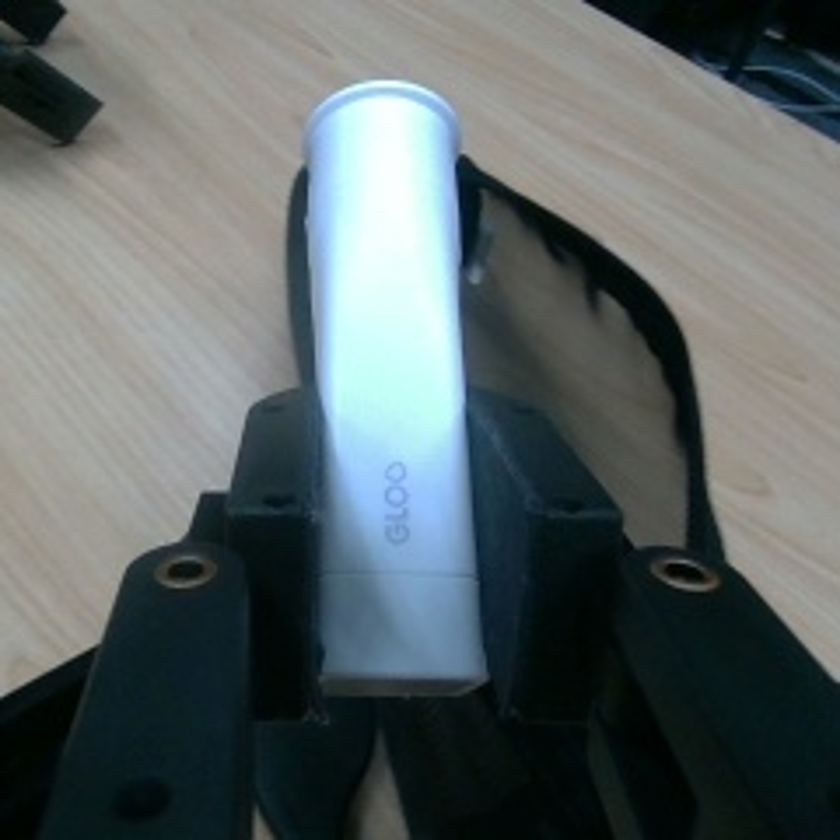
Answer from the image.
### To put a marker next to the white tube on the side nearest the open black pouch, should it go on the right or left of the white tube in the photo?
Right.

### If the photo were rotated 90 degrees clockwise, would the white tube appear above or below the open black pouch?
Above.

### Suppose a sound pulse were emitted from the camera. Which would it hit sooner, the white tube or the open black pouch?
The white tube.

